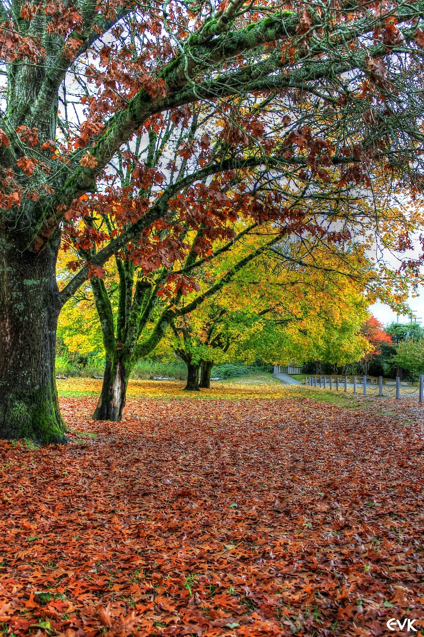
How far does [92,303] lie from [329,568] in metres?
14.8

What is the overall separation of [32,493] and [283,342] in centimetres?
2259

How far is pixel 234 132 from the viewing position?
5559 mm

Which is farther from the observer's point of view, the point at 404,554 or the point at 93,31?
the point at 93,31

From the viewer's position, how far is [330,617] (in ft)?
8.89

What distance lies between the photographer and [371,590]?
2.96m

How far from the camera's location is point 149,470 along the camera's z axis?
6.62 metres

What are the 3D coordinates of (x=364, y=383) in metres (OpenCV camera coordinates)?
(7.91, 3.37, 21.59)

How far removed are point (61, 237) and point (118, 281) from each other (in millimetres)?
7897

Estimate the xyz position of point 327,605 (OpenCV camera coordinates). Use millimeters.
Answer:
(785, 1953, 2826)

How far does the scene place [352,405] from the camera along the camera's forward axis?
1752 cm

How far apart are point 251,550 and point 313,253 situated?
9.34m

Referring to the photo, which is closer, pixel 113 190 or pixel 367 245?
pixel 113 190

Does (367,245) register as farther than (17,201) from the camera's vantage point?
Yes

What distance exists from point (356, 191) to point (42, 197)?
6.47 m

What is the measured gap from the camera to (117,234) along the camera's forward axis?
9.26 meters

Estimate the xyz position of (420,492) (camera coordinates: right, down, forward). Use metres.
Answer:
(2.63, 2.19, 5.25)

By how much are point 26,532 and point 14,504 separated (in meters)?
0.81

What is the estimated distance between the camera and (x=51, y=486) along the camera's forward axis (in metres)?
5.41

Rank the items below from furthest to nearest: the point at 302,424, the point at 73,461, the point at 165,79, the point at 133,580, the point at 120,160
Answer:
the point at 302,424 → the point at 120,160 → the point at 73,461 → the point at 165,79 → the point at 133,580

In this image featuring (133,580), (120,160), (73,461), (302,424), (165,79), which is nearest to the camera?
(133,580)

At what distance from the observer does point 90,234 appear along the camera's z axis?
6.98 meters

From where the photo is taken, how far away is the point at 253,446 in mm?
8875
